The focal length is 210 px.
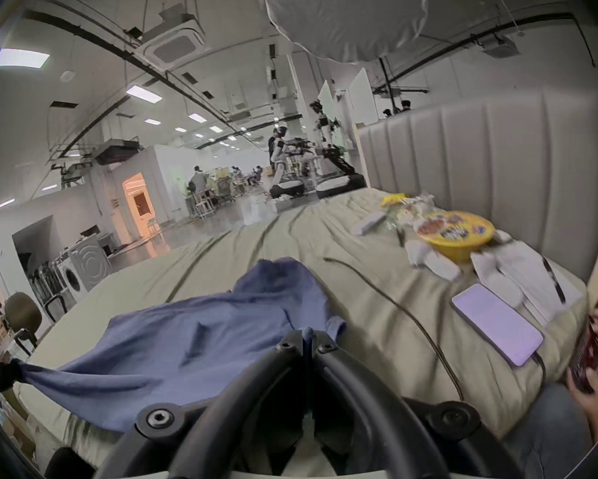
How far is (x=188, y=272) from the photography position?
0.689 metres

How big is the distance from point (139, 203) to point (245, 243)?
312.00 inches

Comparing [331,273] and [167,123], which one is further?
[167,123]

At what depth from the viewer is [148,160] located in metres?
5.694

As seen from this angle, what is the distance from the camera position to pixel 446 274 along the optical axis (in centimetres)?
32.0

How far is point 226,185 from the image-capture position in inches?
247.12

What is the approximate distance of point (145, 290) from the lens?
64.5 centimetres

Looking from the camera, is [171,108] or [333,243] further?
[171,108]

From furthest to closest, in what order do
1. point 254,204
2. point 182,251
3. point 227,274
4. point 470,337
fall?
point 254,204 > point 182,251 > point 227,274 > point 470,337

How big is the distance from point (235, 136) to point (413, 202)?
25.470 feet

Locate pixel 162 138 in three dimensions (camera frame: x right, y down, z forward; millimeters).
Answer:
(-5200, -3810, 6216)

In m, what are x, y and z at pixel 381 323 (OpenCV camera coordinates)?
(0.125, 0.128, 0.284)

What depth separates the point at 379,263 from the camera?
0.439 metres

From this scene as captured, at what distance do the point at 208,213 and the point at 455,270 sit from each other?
6287 mm

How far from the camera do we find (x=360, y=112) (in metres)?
2.752

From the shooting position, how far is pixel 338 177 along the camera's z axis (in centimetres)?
290.3

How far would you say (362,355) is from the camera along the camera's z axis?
24.5 cm

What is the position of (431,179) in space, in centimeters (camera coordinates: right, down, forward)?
(44.0, -20.5, 58.6)

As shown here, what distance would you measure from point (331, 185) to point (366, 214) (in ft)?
7.261

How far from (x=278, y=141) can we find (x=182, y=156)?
17.260 feet

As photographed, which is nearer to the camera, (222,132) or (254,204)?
(254,204)

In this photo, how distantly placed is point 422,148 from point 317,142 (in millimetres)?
2350

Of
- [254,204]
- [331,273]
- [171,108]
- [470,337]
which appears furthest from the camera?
[171,108]
